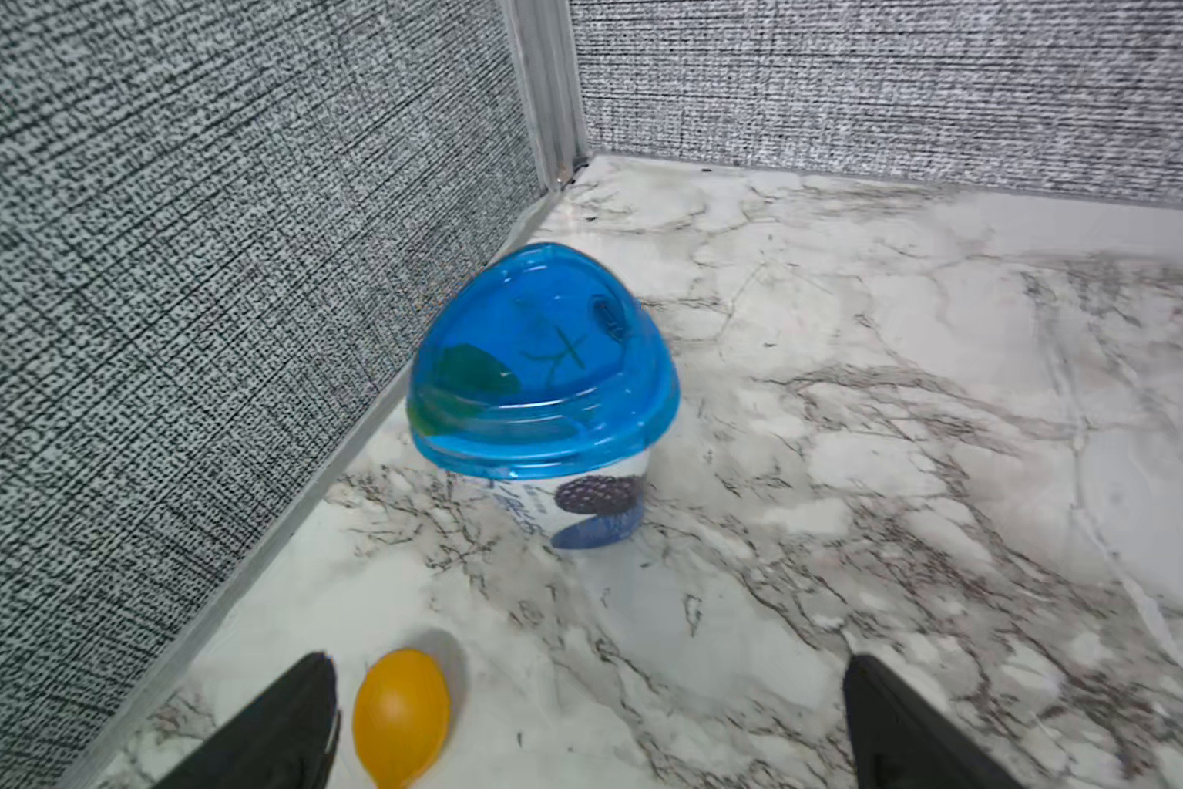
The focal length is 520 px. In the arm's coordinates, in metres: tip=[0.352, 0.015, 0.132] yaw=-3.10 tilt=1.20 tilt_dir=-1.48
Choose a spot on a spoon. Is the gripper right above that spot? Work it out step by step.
Spoon: pixel (400, 715)
Going straight down, the gripper lands at: (620, 774)
Error right in the picture ≈ -0.082 m
Error up in the picture ≈ 0.017 m
Picture right, in the arm's axes = (cos(yaw), sin(yaw)) = (cos(-3.10), sin(-3.10)) = (-0.999, -0.042)
Picture up, in the arm's axes = (-sin(yaw), cos(yaw)) = (0.042, -0.999)
Move = error right · picture right + error up · picture up = -0.082 · (-0.999, -0.042) + 0.017 · (0.042, -0.999) = (0.083, -0.014) m
New position = tip + move = (0.352, 0.015) + (0.083, -0.014) = (0.435, 0.001) m
Length of the move = √(0.083² + (-0.014)²) = 0.084 m
Lined up (within 0.02 m)? 0.084 ≥ 0.02, so no
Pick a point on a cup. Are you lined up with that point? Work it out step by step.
Cup: pixel (542, 395)
Going straight down, the gripper lands at: (620, 774)
Error right in the picture ≈ -0.013 m
Error up in the picture ≈ 0.080 m
Picture right, in the arm's axes = (cos(yaw), sin(yaw)) = (cos(-3.10), sin(-3.10)) = (-0.999, -0.042)
Picture up, in the arm's axes = (-sin(yaw), cos(yaw)) = (0.042, -0.999)
Move = error right · picture right + error up · picture up = -0.013 · (-0.999, -0.042) + 0.080 · (0.042, -0.999) = (0.016, -0.079) m
New position = tip + move = (0.352, 0.015) + (0.016, -0.079) = (0.368, -0.064) m
Length of the move = √(0.016² + (-0.079)²) = 0.081 m
Lined up (within 0.02 m)? 0.081 ≥ 0.02, so no
